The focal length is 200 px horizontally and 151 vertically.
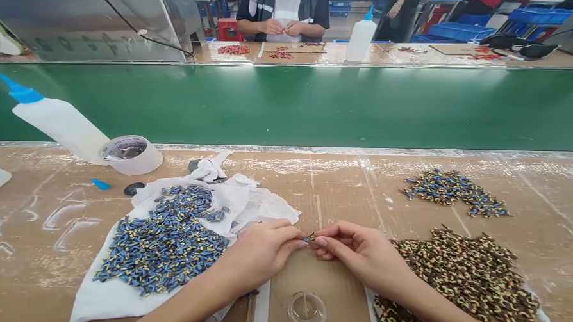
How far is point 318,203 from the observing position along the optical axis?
339mm

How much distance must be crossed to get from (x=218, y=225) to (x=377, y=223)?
243 mm

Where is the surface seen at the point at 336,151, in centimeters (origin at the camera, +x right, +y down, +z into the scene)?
(10.6, -2.6, 44.6)

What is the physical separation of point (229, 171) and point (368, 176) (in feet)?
0.863

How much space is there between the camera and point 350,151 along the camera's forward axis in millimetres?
446

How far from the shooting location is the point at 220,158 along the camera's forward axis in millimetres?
408

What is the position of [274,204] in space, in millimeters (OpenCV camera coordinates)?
(-20, 94, 321)

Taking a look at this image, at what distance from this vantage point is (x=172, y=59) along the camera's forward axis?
0.822m

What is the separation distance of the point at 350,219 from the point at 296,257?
11.5 centimetres

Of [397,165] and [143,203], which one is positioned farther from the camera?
[397,165]

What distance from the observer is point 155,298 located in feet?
0.723

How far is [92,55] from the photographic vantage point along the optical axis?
2.599ft

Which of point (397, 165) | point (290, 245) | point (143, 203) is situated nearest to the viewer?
point (290, 245)

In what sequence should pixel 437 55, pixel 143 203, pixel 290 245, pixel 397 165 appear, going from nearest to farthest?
pixel 290 245 → pixel 143 203 → pixel 397 165 → pixel 437 55

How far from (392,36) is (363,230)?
2839mm

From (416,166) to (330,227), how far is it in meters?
0.271

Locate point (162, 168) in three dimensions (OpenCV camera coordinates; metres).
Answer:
(-0.242, 0.021, 0.384)

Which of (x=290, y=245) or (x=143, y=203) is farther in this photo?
(x=143, y=203)

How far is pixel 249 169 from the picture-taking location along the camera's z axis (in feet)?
1.275

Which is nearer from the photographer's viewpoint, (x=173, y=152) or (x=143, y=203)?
(x=143, y=203)

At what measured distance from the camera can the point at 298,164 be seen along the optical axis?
1.326 feet

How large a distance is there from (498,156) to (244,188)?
542 mm

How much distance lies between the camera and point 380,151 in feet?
1.473
